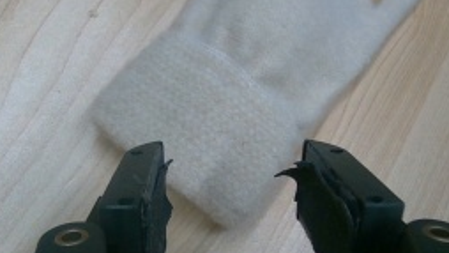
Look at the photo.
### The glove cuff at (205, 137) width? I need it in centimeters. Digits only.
4.4

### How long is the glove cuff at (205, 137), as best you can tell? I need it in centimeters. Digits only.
7.2

